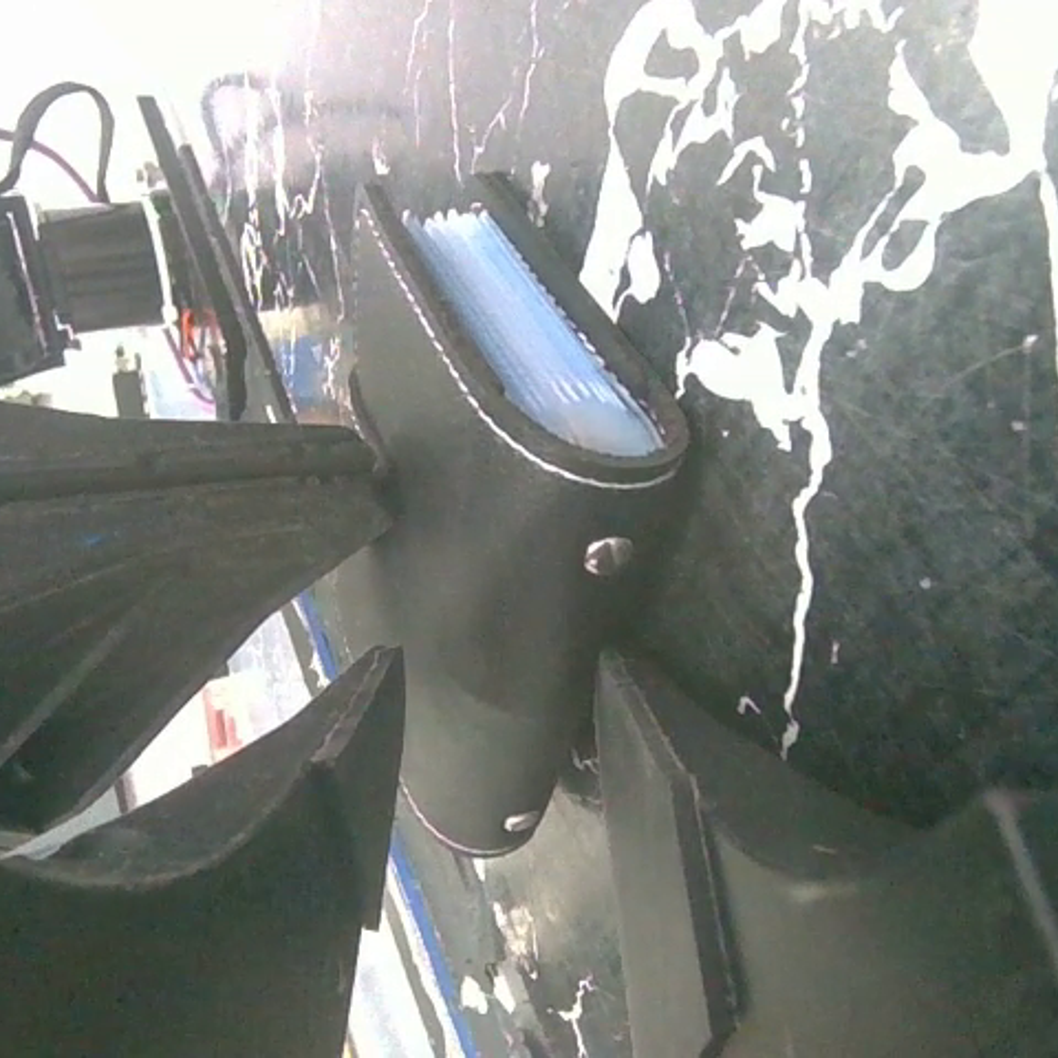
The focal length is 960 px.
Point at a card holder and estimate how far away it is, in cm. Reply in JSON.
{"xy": [494, 583], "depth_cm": 13.5}
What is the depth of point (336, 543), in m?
0.158
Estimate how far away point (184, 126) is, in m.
0.433
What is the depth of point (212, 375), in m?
0.463
